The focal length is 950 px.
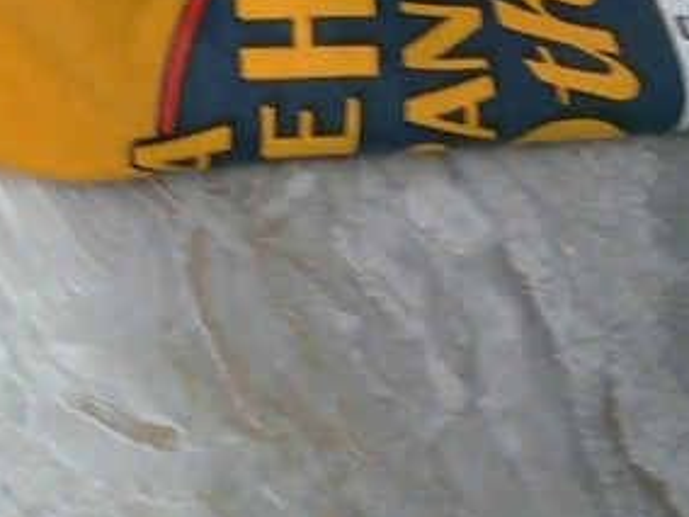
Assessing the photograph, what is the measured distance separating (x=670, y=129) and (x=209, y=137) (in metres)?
0.115

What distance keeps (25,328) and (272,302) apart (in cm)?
5.8

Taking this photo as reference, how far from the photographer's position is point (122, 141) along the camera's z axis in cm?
21.5

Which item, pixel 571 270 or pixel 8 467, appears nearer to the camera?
pixel 8 467

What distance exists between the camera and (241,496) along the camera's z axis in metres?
0.209

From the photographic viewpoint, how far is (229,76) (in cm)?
21.3

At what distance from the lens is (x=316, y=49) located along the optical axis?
0.218 m

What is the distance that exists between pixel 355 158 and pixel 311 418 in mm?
66

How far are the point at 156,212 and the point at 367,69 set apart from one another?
0.195 feet

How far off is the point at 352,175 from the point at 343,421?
6.1cm

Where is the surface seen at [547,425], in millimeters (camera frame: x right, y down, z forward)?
(47, 40, 226)

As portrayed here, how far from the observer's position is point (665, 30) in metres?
0.245

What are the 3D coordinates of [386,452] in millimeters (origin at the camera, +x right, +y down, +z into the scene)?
(10, 45, 218)

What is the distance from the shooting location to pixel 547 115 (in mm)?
233

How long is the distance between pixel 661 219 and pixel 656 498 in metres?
0.069

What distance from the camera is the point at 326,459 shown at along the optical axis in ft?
0.705

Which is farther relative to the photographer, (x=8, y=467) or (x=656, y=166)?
(x=656, y=166)

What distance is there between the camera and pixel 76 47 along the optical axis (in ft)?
0.678

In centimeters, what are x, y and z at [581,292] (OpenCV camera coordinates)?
(5.7, 0.9, 23.7)

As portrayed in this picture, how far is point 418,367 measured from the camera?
0.225 meters
